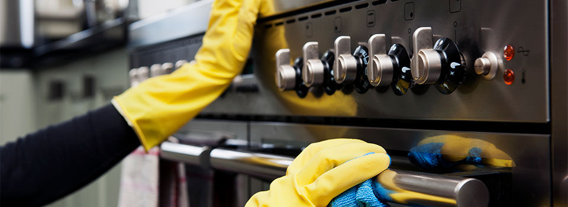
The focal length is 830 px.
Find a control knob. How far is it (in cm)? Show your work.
Pixel: (436, 61)
Edges: (415, 31), (455, 88)
Apparent size = sqrt((455 - 415)**2 + (88 - 31)**2) = 70 px
Physical size ~ 6.5 cm
Distance from the camera = focal length * physical size / apparent size = 830 * 6.5 / 70 = 77.1 cm
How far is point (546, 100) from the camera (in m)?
0.714
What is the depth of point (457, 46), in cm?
77.8
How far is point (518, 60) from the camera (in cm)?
73.0
